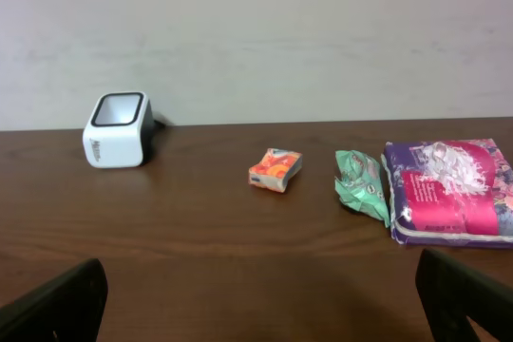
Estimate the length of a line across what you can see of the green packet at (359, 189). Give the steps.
Real size ~ 5.2 cm
Edge pixels: (338, 194), (381, 185)
Apparent size = sqrt((381 - 338)**2 + (194 - 185)**2) = 44 px
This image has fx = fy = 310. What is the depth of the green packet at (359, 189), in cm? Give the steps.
Depth = focal length * real size / apparent size = 310 * 5.2 / 44 = 36.6 cm
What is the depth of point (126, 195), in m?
0.426
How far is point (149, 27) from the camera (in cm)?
53.4
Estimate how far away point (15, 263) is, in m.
0.325
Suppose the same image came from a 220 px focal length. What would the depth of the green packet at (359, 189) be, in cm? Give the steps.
Depth = focal length * real size / apparent size = 220 * 5.2 / 44 = 26.0 cm
